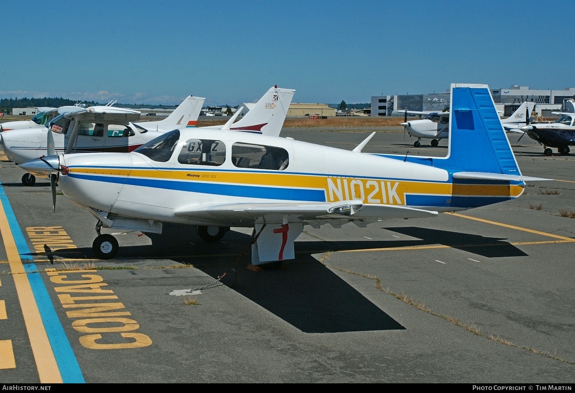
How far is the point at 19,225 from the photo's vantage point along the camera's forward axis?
11.3 metres

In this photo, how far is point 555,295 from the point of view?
7.47 m

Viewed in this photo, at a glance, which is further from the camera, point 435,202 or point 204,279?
point 435,202

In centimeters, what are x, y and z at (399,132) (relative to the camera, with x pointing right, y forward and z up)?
(1363, 6738, 778)

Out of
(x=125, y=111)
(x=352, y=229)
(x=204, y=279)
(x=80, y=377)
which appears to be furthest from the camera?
(x=125, y=111)

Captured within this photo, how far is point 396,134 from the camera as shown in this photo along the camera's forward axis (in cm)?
6184

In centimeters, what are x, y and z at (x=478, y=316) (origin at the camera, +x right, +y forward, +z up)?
(227, 658, -143)

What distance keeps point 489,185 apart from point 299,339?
585 cm

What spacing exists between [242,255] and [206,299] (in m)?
1.36

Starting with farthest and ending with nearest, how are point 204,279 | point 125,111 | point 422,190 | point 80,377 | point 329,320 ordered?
point 125,111
point 422,190
point 204,279
point 329,320
point 80,377

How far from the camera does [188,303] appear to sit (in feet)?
22.1

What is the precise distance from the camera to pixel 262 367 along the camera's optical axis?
4973 millimetres

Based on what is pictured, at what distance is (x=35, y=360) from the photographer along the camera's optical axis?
193 inches

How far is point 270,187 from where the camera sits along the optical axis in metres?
8.82

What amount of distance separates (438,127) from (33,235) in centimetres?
3379

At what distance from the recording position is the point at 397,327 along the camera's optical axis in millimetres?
6152

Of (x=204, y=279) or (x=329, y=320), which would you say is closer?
(x=329, y=320)

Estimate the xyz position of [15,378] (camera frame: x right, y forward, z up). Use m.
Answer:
(-2.22, 4.50, -1.48)

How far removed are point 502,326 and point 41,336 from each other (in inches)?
194

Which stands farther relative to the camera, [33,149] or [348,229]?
[33,149]

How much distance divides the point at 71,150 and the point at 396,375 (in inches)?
541

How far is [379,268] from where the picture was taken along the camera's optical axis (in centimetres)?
871

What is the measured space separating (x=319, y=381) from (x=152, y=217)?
4.67 metres
